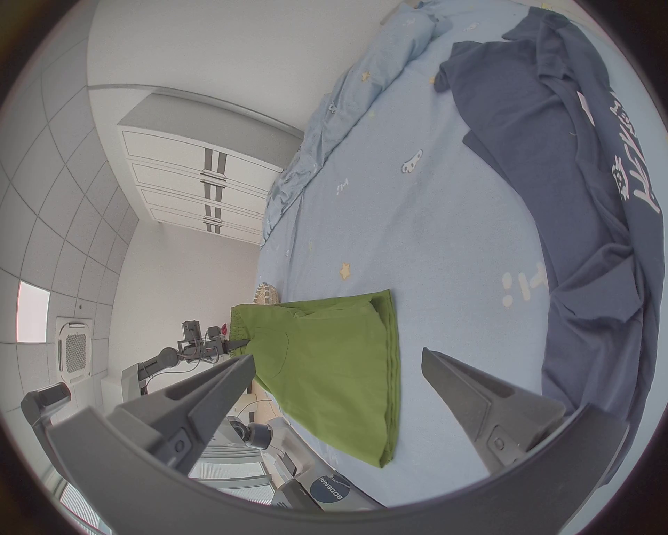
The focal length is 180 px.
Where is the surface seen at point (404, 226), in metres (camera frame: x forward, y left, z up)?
(0.263, -0.108, 0.065)

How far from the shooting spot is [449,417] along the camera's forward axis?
0.143 meters

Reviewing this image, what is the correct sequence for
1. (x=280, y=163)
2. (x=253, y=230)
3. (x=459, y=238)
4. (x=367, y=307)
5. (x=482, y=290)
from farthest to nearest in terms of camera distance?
(x=253, y=230), (x=280, y=163), (x=367, y=307), (x=459, y=238), (x=482, y=290)

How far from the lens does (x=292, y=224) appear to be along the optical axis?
78.4 cm

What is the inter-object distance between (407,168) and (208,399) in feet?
1.180

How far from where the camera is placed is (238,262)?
2710mm

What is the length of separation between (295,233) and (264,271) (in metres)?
0.551

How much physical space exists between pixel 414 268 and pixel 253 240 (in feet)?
8.638

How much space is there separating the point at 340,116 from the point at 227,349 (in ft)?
2.682

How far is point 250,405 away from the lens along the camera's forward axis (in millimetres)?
2529

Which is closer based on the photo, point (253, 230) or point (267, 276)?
point (267, 276)

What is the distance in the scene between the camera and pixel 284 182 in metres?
0.890

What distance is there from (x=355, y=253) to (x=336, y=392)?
261 millimetres

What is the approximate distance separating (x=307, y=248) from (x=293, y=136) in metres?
1.498

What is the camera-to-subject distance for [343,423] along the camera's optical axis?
0.235 m

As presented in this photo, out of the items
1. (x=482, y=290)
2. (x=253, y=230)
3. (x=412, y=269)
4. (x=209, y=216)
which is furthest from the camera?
(x=253, y=230)

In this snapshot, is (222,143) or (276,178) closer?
(222,143)

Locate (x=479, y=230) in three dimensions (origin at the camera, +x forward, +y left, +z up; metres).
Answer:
(0.166, -0.164, 0.043)

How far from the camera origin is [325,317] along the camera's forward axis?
356 mm

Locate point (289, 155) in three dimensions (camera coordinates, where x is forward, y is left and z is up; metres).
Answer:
(1.365, 0.374, 0.958)

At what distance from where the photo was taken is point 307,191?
0.719 meters

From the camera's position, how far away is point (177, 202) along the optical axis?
5.124 feet

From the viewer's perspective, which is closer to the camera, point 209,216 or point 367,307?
point 367,307
